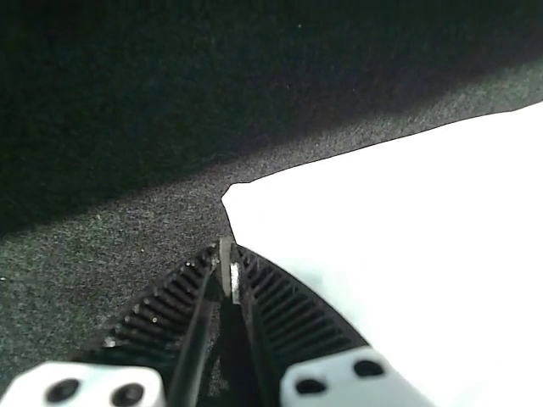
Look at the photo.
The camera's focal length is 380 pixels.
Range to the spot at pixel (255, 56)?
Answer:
14.8 centimeters.
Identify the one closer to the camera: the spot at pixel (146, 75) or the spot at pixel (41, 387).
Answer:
The spot at pixel (41, 387).
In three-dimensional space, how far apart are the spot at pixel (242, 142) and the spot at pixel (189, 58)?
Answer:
3.7 centimeters.
